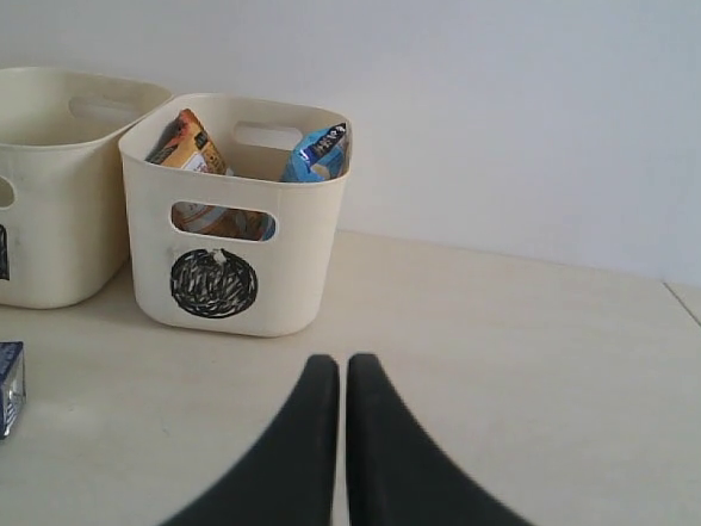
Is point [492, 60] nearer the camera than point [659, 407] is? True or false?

False

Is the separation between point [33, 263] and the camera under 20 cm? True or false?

False

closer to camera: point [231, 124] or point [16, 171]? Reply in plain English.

Point [16, 171] is nearer the lens.

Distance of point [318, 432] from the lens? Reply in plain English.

Looks like 8.7 cm.

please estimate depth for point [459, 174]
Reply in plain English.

Depth: 66.0 cm.

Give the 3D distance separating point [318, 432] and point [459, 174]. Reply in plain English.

Close to 60.1 cm.

